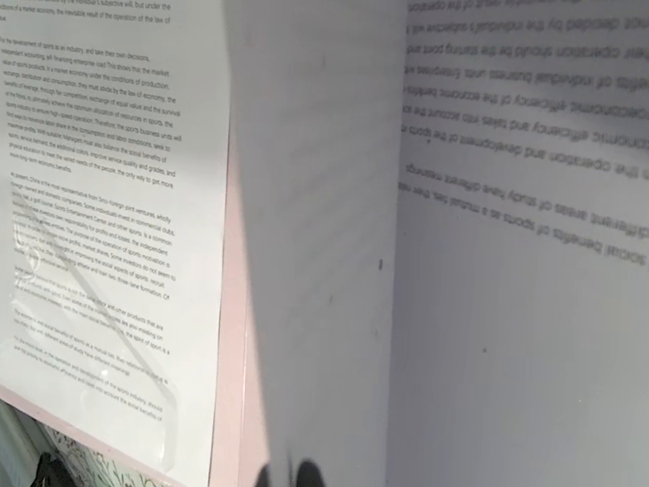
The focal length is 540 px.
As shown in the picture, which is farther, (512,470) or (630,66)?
(512,470)

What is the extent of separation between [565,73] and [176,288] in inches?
8.71

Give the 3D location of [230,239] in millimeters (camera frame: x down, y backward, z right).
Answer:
(-3, -280, -50)

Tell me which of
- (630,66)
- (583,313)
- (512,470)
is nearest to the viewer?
(630,66)

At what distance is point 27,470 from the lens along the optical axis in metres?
0.579

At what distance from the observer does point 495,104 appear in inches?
7.25

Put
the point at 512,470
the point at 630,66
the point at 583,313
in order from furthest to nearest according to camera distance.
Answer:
the point at 512,470, the point at 583,313, the point at 630,66

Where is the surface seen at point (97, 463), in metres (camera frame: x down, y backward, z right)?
(0.167, -0.456, -0.189)

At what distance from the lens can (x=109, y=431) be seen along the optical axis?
36.7 centimetres

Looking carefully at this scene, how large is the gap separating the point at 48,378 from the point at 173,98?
229mm

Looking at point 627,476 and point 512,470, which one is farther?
point 512,470

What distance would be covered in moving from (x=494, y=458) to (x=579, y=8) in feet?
0.481

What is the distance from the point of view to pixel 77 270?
0.344m

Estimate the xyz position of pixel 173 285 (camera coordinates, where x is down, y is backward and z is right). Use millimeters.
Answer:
(21, -305, -86)

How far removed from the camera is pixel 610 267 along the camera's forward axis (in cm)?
17.1

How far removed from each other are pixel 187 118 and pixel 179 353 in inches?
5.01

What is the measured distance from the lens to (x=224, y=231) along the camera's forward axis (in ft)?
0.919

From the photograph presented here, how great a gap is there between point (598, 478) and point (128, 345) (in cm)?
25.7

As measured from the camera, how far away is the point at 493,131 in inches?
7.33

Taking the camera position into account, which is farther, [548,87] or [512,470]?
[512,470]

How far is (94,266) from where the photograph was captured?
13.18 inches

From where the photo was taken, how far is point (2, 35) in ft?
1.074

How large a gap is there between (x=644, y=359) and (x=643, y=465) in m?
0.030
